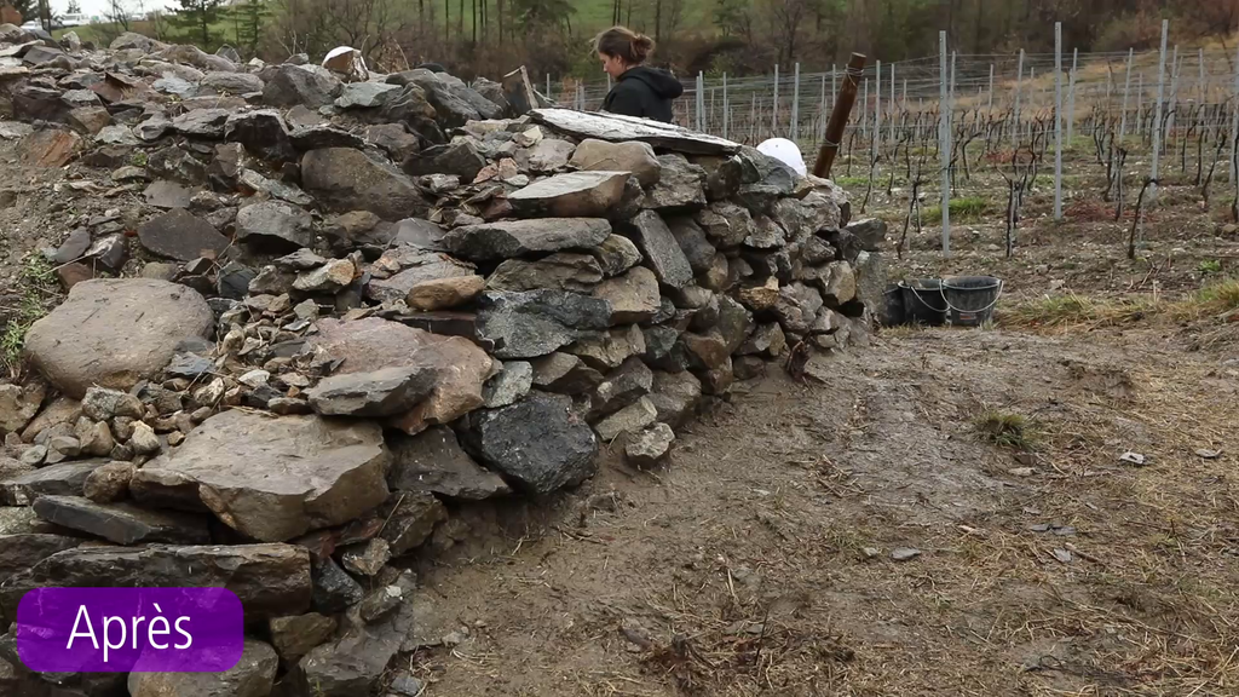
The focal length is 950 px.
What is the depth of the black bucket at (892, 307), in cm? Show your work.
Endpoints: (892, 283), (892, 326)
Actual span: about 31.3 cm
Span in pixels = 326 - 283 = 43 px
Distance from the camera = focal length * actual span / span in pixels = 950 * 31.3 / 43 = 691.5 cm
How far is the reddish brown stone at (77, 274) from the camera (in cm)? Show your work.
Endpoints: (59, 281), (90, 265)
Actual span: about 12.8 cm
Span in pixels = sqrt((90 - 59)^2 + (281 - 265)^2) = 35 px
Distance from the camera = focal length * actual span / span in pixels = 950 * 12.8 / 35 = 347.4 cm
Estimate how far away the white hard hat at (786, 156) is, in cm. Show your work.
Endpoints: (757, 145), (807, 173)
Actual span: about 35.8 cm
Span in pixels = sqrt((807 - 757)^2 + (173 - 145)^2) = 57 px
Distance from the camera = focal length * actual span / span in pixels = 950 * 35.8 / 57 = 596.7 cm
